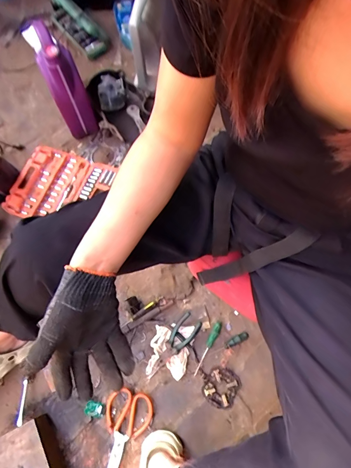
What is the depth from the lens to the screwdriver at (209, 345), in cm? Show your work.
Opposite edges: (219, 320), (195, 375)
Real size parallel to the image plane ≈ 15.2 cm
Size in pixels = sqrt((219 - 195)^2 + (375 - 320)^2) = 60 px
Focal length ≈ 300 px
Depth = focal length * real size / size in pixels = 300 * 15.2 / 60 = 76.0 cm
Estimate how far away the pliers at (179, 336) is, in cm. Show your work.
Opposite edges: (188, 311), (164, 363)
Real size parallel to the image plane ≈ 14.5 cm
Size in pixels = sqrt((188 - 164)^2 + (363 - 311)^2) = 57 px
Depth = focal length * real size / size in pixels = 300 * 14.5 / 57 = 76.3 cm
